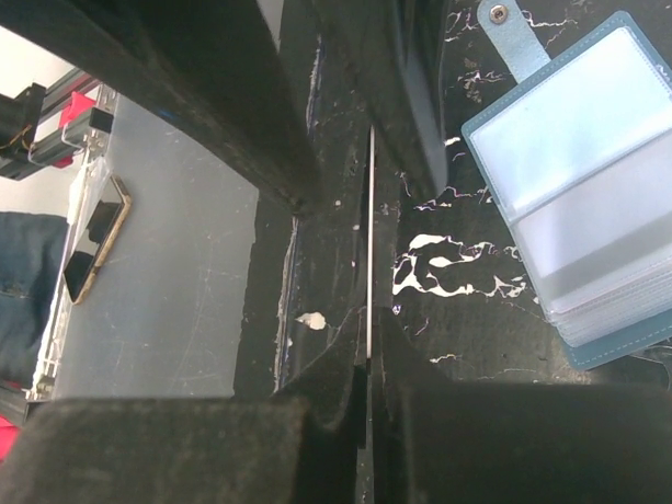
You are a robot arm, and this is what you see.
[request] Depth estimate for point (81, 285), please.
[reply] around 64.4 centimetres
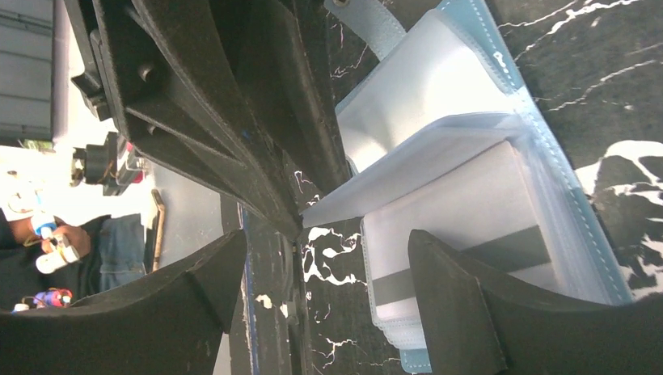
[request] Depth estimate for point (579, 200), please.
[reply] around 12.3 centimetres
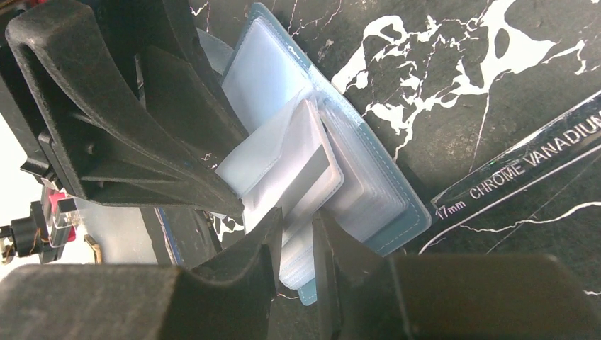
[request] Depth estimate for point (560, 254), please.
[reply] around 10.8 centimetres
